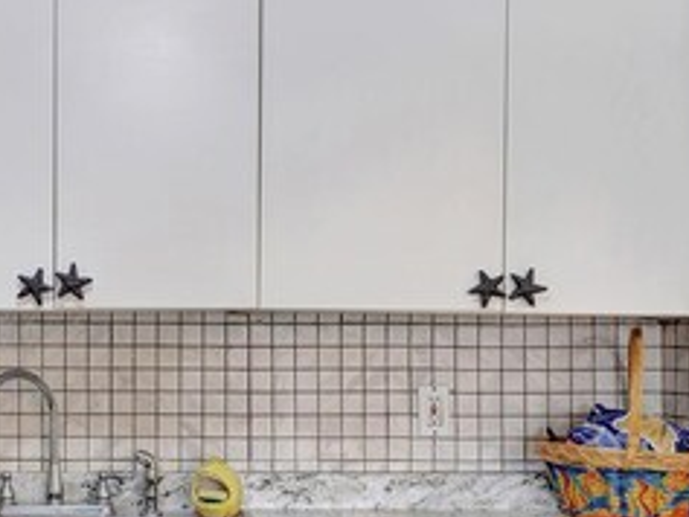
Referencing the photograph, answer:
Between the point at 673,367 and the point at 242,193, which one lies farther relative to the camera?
the point at 673,367

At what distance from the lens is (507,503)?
2.23m

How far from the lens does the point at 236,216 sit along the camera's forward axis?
1.88m

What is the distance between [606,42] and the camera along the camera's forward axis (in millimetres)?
2032

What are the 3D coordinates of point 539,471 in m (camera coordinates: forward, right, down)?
(2.27, 0.44, 0.50)

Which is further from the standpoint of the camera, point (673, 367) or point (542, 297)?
point (673, 367)

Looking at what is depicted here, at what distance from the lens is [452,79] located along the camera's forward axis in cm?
197

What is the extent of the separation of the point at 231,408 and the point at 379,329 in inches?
15.4

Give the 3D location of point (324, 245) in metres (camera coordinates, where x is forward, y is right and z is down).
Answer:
(1.90, -0.05, -0.02)

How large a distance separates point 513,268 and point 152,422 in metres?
0.86

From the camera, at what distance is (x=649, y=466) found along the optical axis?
1968 millimetres

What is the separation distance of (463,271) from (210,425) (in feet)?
2.21

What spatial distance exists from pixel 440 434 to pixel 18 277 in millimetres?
1041

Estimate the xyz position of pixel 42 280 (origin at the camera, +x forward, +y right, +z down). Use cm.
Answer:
(180, -60, 4)

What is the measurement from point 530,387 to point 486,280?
45cm

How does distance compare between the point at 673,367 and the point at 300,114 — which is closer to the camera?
the point at 300,114

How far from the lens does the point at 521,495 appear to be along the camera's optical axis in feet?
7.35

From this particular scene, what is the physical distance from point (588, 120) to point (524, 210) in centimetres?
22

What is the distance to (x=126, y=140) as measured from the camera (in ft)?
6.06

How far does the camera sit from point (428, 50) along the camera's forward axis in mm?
1962

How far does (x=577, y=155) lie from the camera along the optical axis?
2007 mm
